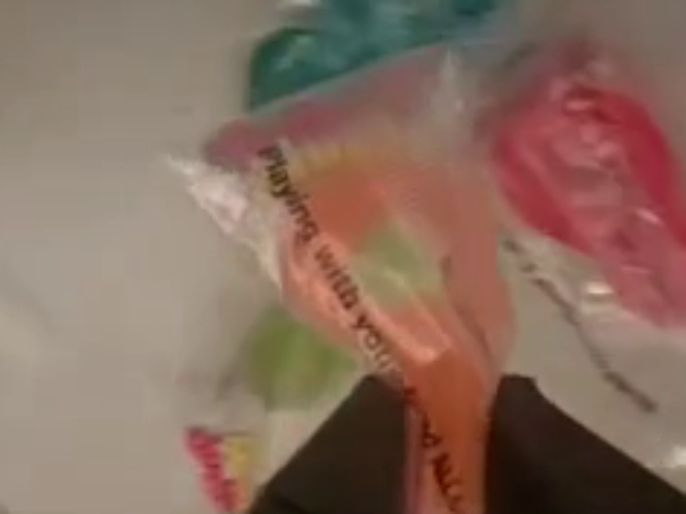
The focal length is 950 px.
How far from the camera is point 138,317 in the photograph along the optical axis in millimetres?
168

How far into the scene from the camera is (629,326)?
148mm

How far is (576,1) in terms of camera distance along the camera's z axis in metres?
0.128

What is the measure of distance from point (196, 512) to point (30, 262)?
65 millimetres

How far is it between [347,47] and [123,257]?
2.22 inches

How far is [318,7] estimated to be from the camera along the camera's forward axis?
130mm

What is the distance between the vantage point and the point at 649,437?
15.8cm

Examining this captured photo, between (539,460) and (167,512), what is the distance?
132 mm

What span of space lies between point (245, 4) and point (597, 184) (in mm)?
56

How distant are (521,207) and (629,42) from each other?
27 mm

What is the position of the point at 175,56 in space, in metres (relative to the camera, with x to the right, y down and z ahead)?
(-0.025, -0.030, 0.140)

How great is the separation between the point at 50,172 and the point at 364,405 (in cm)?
8.3

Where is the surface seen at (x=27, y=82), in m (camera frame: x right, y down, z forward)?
(-0.048, -0.027, 0.145)

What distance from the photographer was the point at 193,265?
16.0 centimetres

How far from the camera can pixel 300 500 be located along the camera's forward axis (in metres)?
0.072

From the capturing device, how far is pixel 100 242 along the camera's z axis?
16.0 cm

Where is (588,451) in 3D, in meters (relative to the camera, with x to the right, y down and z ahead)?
(0.022, 0.017, 0.084)

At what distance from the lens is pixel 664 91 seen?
0.133m
